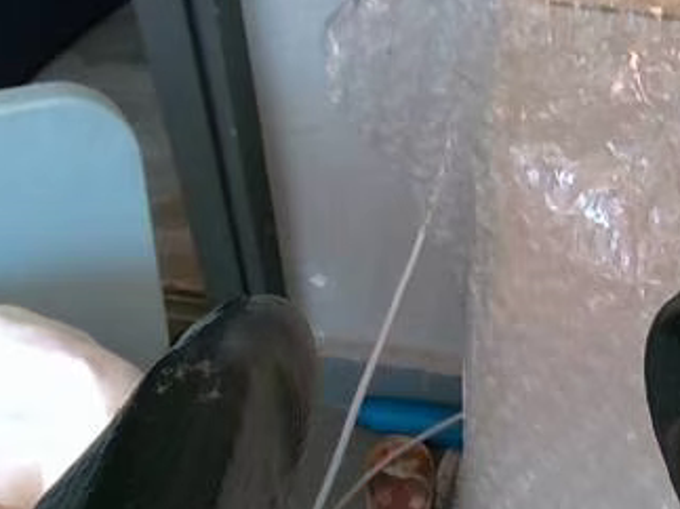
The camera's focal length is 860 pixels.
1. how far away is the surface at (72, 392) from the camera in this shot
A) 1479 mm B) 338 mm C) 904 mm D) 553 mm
B
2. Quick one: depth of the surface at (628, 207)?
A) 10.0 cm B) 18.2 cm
B
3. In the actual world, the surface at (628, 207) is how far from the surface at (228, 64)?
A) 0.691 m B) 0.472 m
A
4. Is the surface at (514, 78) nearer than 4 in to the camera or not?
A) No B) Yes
A
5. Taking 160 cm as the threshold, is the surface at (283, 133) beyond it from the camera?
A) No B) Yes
A
